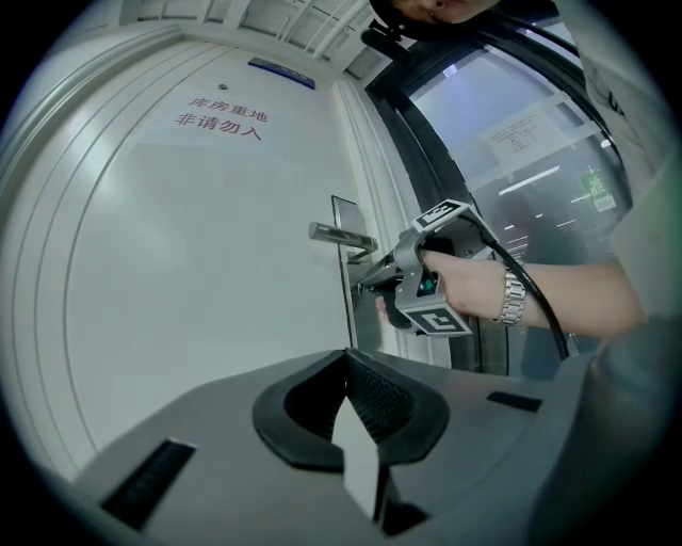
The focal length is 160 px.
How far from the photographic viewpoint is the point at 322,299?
0.841ft

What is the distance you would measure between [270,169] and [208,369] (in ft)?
1.064

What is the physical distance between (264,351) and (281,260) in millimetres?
129

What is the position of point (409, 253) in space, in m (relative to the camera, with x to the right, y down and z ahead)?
(0.074, -0.021, 0.168)

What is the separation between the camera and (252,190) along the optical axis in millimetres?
224

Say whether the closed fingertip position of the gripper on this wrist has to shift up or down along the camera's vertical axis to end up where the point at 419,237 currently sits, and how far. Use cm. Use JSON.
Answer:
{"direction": "up", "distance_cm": 9.2}

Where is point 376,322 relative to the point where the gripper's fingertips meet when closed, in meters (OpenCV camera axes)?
(0.060, 0.045, 0.194)

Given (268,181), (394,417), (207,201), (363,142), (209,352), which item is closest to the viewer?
(394,417)

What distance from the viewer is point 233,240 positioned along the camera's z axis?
0.195 m

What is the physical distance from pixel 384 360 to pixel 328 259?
217 mm

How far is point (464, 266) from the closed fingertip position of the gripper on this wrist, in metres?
0.134

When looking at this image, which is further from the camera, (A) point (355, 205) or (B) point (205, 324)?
(A) point (355, 205)

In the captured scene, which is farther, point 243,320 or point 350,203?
point 350,203

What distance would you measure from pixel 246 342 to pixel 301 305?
91 millimetres

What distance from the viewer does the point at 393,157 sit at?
20.65 inches

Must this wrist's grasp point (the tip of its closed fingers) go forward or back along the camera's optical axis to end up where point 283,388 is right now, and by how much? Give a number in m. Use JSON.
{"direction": "back", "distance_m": 0.051}

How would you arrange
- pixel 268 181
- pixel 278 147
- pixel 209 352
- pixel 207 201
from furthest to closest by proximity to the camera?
pixel 278 147 > pixel 268 181 > pixel 207 201 > pixel 209 352

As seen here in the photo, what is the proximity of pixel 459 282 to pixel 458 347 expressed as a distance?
48.9 cm

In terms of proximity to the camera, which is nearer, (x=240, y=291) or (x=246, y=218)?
(x=240, y=291)

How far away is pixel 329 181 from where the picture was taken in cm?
33.4

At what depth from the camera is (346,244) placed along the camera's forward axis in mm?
240

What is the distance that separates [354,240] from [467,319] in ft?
0.585

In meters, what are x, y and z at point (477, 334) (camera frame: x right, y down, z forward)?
(0.494, 0.225, 0.461)

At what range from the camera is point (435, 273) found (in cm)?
15.6

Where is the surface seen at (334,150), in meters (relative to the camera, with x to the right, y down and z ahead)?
(-0.021, -0.330, 0.374)

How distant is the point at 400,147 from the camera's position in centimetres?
62.4

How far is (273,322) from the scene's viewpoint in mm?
202
